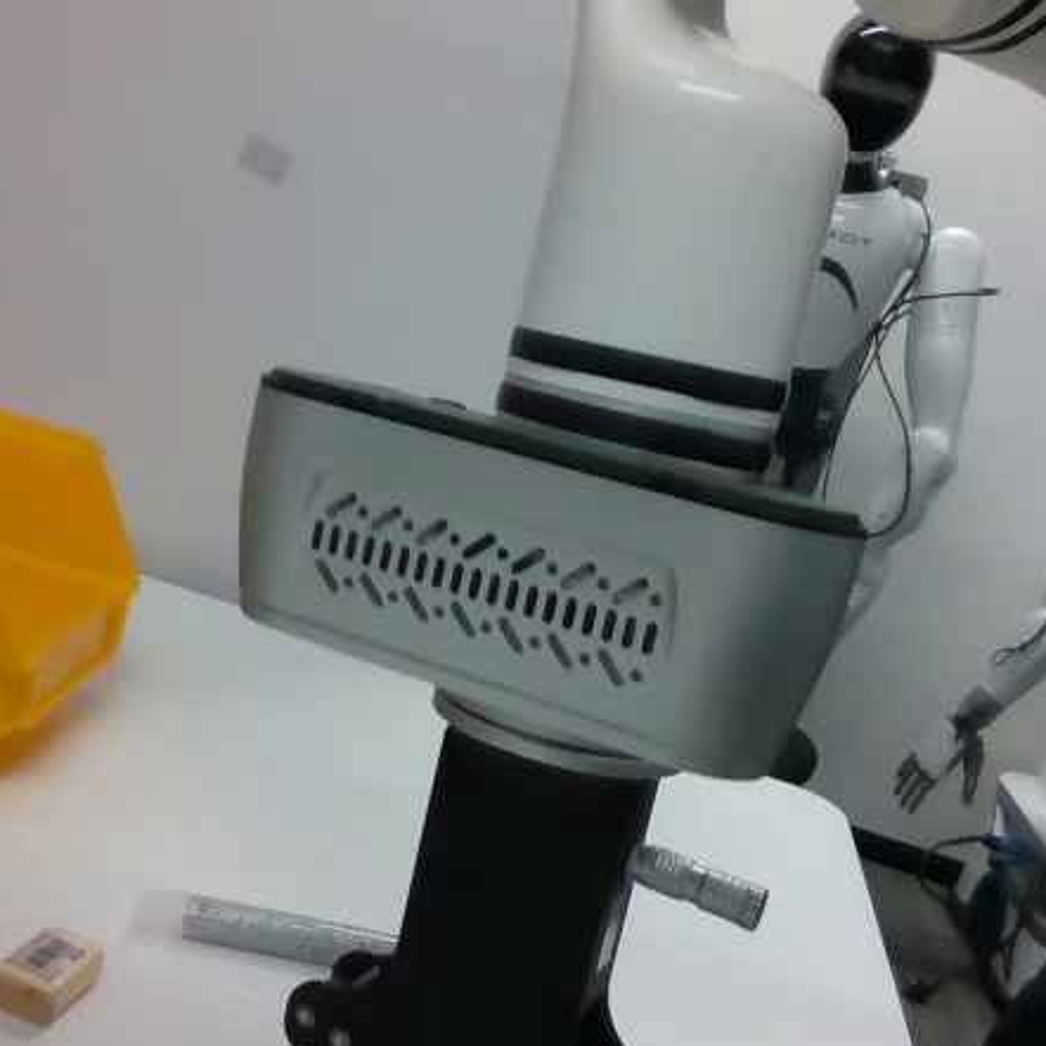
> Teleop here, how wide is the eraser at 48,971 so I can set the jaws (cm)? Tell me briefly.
The real-world width of the eraser at 48,971 is close to 3.2 centimetres.
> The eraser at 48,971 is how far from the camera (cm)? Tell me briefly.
The eraser at 48,971 lies at roughly 43.5 centimetres from the camera.
